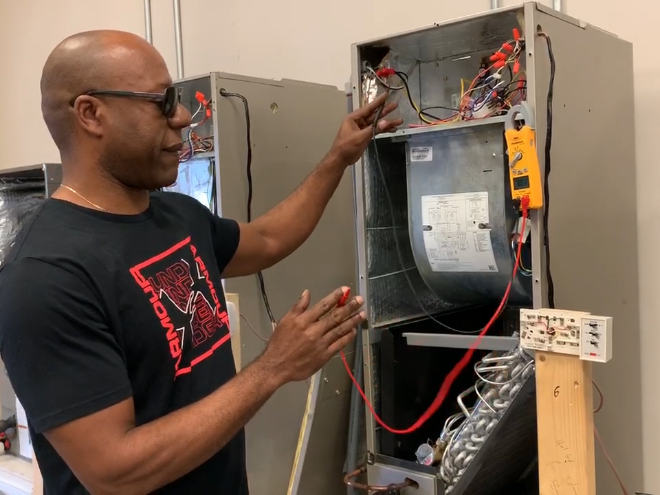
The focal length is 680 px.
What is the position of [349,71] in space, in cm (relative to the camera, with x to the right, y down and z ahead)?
(6, -52, 201)

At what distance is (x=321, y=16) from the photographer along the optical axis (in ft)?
6.87

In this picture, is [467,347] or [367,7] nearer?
[467,347]

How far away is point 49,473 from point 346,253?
0.93 m

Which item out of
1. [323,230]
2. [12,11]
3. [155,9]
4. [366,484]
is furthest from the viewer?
[12,11]

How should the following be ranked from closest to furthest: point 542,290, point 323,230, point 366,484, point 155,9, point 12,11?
1. point 542,290
2. point 366,484
3. point 323,230
4. point 155,9
5. point 12,11

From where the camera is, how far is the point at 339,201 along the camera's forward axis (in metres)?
1.78

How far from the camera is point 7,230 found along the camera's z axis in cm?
229

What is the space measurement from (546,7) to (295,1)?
122 centimetres

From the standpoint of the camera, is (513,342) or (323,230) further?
(323,230)

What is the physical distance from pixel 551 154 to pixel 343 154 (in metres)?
0.41

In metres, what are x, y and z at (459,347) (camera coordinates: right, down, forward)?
(0.24, 0.18, 1.22)

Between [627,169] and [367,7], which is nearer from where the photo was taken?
[627,169]

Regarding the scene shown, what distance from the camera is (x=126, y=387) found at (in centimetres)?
97

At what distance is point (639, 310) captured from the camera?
153 cm

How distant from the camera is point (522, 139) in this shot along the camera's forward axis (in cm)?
108

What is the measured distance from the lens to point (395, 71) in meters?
1.40

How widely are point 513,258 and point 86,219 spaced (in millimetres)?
717

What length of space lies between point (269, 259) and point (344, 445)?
51 cm

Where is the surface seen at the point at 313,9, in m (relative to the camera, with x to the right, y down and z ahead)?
(-0.05, -0.74, 2.11)

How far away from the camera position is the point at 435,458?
1.25 meters

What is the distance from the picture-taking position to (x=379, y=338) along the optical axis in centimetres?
134

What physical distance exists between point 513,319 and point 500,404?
329mm
